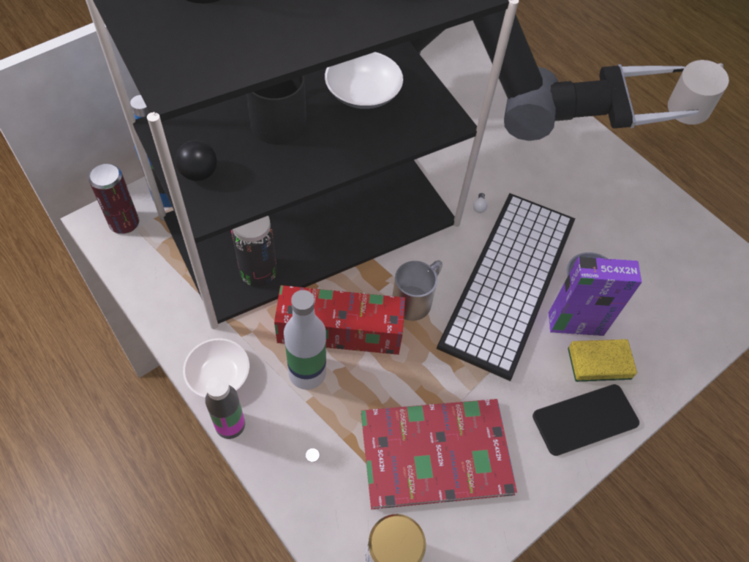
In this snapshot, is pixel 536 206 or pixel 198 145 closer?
pixel 198 145

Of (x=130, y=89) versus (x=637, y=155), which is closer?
(x=130, y=89)

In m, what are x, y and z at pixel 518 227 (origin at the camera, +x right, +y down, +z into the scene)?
(0.262, -0.096, 1.296)

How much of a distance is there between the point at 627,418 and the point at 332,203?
24.47 inches

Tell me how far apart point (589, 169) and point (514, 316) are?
39.3 cm

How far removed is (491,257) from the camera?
49.56 inches

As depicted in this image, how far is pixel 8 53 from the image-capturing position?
8.565 feet

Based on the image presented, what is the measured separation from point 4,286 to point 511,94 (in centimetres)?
161.8

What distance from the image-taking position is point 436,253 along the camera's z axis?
1278 mm

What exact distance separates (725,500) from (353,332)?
1326 mm

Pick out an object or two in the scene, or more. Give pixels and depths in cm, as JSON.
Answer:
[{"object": "phone", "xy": [585, 419], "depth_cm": 111.9}, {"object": "book", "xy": [436, 454], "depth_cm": 106.9}]

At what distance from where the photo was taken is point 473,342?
1169mm

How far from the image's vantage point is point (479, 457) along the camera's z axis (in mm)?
1069

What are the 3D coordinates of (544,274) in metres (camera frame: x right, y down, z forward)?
(0.296, -0.012, 1.246)

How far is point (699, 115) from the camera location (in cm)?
126.9

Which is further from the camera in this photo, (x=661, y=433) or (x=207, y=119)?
(x=661, y=433)

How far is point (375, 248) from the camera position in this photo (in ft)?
4.14

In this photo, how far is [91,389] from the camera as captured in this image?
76.91 inches
